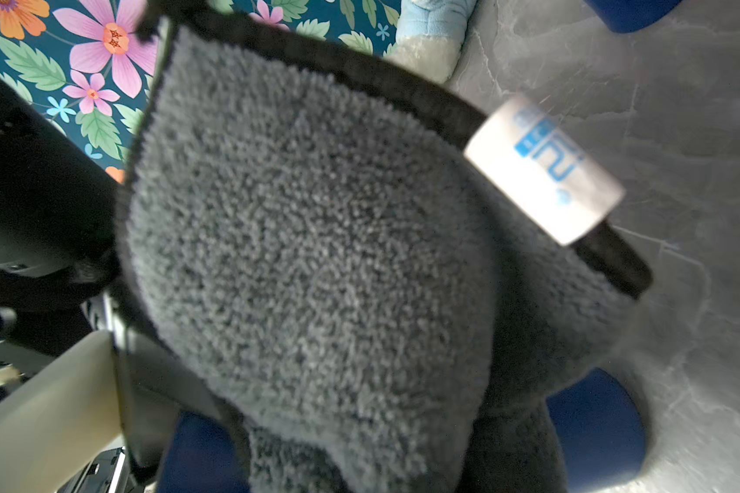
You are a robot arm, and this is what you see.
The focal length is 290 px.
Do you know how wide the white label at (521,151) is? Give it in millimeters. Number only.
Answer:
15
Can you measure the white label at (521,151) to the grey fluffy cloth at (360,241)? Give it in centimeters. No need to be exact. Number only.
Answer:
3
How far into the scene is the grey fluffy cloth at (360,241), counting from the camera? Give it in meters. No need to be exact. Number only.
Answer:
0.05
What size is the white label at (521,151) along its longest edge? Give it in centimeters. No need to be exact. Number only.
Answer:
3
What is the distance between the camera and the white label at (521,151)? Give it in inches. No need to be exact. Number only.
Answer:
2
